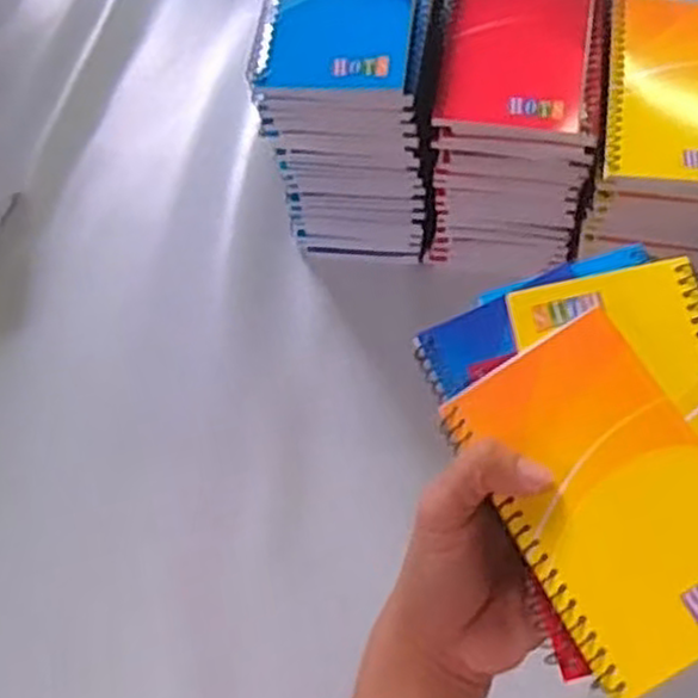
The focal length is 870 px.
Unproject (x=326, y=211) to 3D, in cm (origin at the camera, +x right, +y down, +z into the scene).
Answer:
(-1.3, -9.2, 57.3)

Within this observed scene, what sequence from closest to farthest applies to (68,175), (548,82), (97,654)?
(548,82), (97,654), (68,175)

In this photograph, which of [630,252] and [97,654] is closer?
[630,252]

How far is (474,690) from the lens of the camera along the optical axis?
1.187 ft

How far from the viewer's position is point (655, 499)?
1.063 ft

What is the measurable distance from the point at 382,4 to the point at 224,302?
0.235 m

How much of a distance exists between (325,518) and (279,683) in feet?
0.315

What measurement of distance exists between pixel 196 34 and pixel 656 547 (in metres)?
0.550

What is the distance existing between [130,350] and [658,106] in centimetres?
36.8

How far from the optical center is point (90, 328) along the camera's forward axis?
23.68 inches

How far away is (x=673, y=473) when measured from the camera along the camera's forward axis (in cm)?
32.4

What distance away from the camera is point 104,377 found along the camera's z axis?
23.24 inches

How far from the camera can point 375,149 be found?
1.643ft

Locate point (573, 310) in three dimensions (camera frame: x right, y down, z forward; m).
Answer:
(0.098, -0.017, 0.371)

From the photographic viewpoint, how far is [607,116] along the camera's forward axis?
0.465 metres

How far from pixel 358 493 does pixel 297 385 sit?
0.082m

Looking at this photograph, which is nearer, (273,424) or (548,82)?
(548,82)

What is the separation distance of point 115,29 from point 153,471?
37.1 centimetres

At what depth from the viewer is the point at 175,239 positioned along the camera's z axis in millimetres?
631

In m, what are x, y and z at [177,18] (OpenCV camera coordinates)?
(-0.137, -0.269, 0.703)

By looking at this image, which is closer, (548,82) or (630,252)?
(630,252)

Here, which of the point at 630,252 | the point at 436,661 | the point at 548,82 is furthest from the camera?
the point at 548,82

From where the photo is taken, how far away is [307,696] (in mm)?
514
